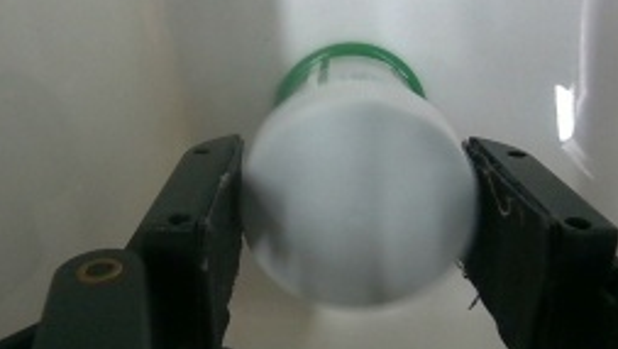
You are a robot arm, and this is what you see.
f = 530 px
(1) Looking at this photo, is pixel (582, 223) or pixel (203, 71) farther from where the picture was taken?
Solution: pixel (203, 71)
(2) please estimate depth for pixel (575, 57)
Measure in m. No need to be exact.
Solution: 0.13
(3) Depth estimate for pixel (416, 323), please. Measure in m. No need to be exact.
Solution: 0.17
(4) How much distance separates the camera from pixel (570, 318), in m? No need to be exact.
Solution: 0.08
